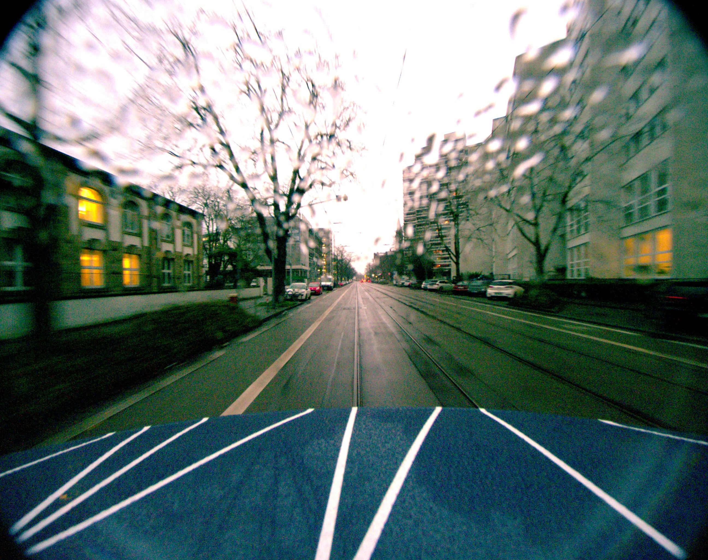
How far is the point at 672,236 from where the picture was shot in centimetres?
1340

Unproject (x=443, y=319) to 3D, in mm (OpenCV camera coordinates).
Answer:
(3579, 1500, 10108)

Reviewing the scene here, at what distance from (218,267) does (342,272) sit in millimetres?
52005

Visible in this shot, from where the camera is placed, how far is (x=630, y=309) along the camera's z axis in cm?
1223

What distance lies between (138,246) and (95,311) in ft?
36.7

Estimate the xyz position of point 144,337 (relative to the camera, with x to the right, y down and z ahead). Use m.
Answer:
(-4.56, 1.19, 5.37)

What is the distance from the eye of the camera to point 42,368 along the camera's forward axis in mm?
3821

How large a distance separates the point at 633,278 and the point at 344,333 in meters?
21.5

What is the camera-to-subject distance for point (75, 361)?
13.9 feet

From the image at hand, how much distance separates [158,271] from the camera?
1869cm

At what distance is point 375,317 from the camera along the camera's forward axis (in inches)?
430

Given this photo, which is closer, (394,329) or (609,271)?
(394,329)

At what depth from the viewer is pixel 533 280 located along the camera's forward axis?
2678cm

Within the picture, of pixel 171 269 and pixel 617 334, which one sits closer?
pixel 617 334

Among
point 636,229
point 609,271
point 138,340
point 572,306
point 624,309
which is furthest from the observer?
point 609,271

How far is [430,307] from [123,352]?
12983mm

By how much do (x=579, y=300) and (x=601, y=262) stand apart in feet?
14.6

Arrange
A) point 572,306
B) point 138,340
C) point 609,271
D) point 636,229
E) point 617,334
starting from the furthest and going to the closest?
point 609,271
point 636,229
point 572,306
point 617,334
point 138,340

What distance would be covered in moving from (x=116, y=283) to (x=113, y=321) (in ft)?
29.3

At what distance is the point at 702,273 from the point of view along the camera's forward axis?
12904mm

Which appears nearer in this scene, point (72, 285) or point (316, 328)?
point (316, 328)

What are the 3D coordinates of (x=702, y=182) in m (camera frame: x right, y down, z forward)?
(17.91, -5.18, 12.84)

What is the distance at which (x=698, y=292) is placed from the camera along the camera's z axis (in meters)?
6.73
